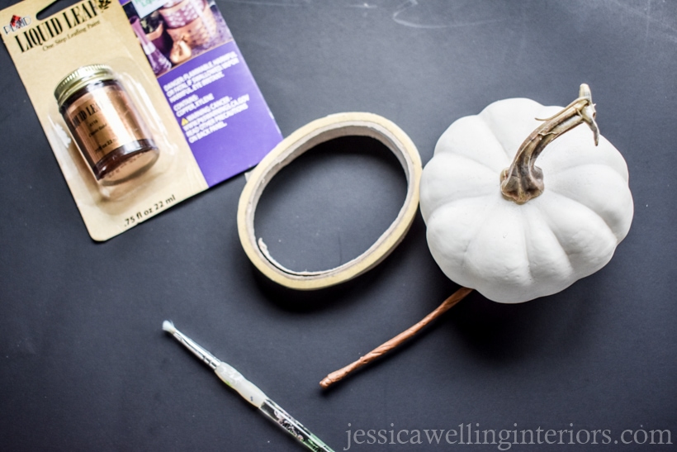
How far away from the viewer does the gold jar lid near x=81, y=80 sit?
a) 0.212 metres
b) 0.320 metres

b) 0.320 metres

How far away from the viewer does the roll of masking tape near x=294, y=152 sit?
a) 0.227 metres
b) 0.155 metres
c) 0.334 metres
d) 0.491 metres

c) 0.334 metres

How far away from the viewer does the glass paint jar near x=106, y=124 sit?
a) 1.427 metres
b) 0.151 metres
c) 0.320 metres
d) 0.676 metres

c) 0.320 metres

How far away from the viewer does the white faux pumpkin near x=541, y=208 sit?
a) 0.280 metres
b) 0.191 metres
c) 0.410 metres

a) 0.280 metres

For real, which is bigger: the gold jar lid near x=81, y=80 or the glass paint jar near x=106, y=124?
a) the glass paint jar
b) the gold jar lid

a) the glass paint jar

